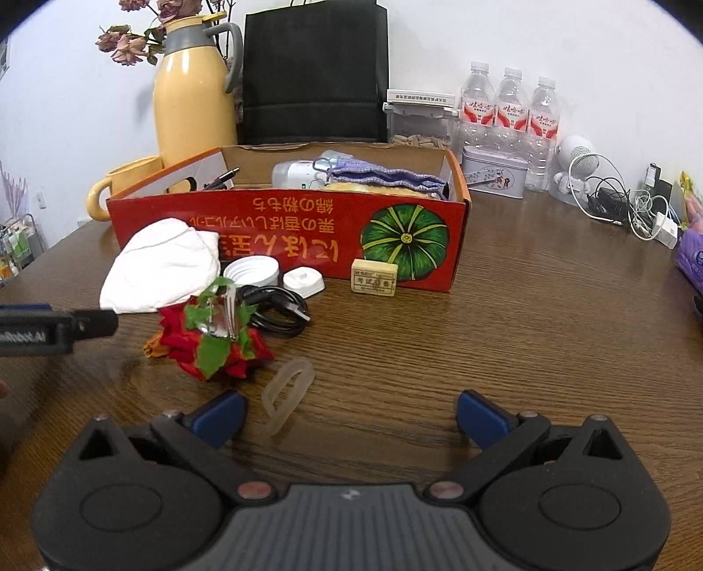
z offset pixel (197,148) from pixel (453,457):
28.3 centimetres
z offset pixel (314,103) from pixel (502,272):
20.3 centimetres
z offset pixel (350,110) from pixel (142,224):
20.9 centimetres
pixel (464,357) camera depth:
18.4 centimetres
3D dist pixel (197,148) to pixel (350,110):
25.2 centimetres
